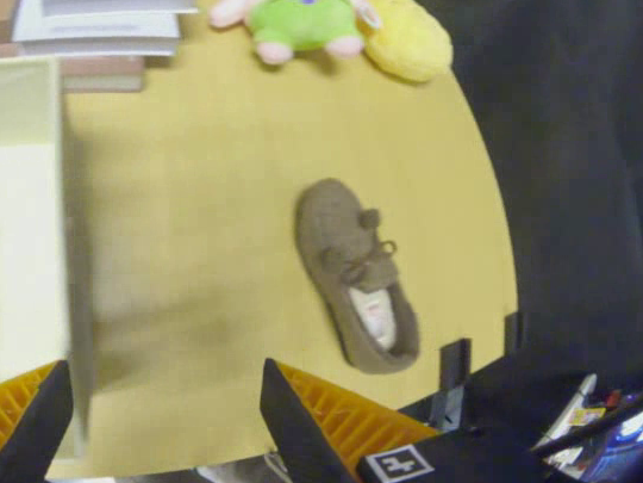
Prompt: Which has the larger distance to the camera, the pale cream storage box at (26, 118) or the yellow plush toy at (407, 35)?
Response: I'd go with the yellow plush toy.

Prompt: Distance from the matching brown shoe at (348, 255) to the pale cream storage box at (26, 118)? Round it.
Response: I get 31 cm.

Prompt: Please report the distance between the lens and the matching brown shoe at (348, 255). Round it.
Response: Close to 36 cm.

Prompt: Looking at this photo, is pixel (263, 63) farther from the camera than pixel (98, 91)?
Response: Yes

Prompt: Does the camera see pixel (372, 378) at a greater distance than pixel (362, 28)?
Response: No

